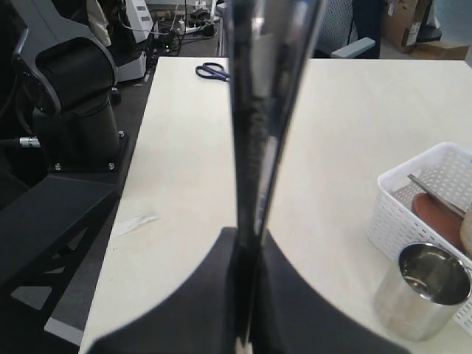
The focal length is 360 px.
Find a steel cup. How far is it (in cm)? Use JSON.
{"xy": [421, 298], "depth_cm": 31.7}
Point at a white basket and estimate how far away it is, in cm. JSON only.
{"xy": [413, 192], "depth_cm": 45.7}
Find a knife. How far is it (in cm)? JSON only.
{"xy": [435, 194], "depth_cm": 45.5}
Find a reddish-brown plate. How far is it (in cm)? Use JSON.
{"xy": [442, 214], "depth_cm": 43.6}
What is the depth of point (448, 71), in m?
0.810
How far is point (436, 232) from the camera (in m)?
0.399
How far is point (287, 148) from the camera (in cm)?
59.6
